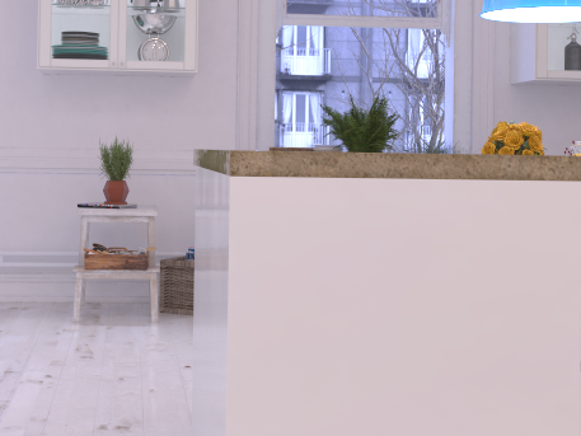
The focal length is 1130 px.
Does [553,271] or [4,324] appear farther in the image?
[4,324]

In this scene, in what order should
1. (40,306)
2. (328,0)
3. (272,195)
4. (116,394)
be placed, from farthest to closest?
(328,0), (40,306), (116,394), (272,195)

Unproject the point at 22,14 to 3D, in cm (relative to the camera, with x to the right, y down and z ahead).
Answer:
(-146, -111, 602)

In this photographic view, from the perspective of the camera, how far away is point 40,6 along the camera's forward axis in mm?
5655

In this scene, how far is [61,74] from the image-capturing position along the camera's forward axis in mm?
6069

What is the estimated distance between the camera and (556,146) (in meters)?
6.49

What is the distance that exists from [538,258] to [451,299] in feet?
0.57

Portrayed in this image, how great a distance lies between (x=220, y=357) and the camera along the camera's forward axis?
6.93 feet

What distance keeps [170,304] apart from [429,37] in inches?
146

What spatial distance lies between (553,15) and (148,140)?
2.35 metres

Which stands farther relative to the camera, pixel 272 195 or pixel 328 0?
pixel 328 0

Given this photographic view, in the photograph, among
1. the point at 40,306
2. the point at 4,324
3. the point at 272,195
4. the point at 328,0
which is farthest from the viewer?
the point at 328,0

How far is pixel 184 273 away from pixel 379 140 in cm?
124

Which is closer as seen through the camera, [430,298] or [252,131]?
[430,298]

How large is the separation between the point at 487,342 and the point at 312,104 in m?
7.70

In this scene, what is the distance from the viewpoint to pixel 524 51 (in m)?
6.18

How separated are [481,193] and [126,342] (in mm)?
3108

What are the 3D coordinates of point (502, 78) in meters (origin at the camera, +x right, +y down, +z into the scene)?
(1.20, -0.79, 6.41)

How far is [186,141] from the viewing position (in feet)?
20.3

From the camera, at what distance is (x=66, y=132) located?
6091 mm

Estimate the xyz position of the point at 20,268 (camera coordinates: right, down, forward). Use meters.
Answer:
(-1.47, 0.28, 6.11)

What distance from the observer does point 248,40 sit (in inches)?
244

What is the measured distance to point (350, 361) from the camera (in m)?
2.01
